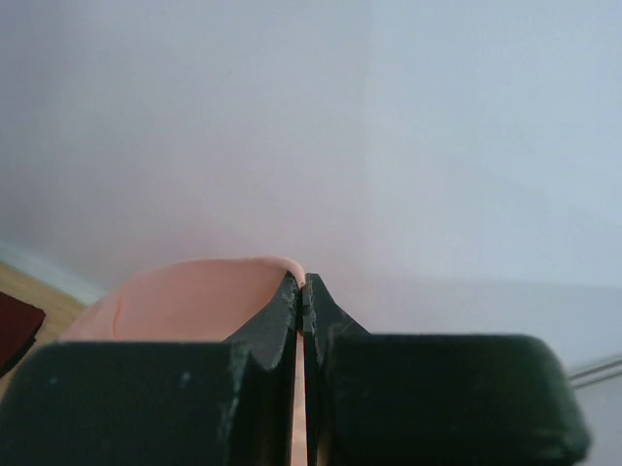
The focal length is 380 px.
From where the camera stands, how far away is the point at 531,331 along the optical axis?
757 millimetres

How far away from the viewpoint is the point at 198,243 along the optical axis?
61.9 cm

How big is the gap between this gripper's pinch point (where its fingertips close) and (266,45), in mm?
375

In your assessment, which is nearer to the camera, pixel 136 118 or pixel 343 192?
pixel 136 118

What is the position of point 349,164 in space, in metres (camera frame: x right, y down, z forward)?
(0.052, -0.098, 0.531)

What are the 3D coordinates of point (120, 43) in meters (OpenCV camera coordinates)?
(-0.220, -0.221, 0.434)

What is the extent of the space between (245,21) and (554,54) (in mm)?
360

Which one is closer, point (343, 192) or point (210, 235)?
point (343, 192)

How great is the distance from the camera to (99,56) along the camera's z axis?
44.3 centimetres

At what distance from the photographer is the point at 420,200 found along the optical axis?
56.7cm

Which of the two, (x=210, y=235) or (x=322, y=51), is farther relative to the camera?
(x=210, y=235)

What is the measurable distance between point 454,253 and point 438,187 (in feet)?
0.45

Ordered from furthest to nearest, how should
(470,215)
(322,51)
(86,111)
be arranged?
(470,215) → (86,111) → (322,51)

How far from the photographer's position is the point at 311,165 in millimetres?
532

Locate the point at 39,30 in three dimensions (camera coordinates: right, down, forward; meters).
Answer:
(-0.308, -0.231, 0.426)

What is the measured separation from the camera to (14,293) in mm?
612

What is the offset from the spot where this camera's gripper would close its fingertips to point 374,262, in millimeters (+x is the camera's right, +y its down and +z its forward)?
(109, 28, 495)

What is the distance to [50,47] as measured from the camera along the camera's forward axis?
43.6 centimetres

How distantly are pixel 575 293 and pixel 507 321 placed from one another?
0.13 metres

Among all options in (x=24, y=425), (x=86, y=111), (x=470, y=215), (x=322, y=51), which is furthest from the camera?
(x=470, y=215)

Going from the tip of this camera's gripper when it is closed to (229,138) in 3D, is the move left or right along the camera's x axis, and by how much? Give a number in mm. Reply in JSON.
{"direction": "left", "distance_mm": 106}

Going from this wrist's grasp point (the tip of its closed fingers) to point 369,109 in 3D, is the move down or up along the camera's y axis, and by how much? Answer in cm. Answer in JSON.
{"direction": "up", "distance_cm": 17.8}

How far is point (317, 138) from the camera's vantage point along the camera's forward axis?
507 mm

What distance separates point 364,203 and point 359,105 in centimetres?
14.9

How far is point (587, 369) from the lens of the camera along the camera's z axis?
83.4 cm

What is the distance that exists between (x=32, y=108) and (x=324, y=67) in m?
0.37

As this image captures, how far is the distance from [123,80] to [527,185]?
1.839 feet
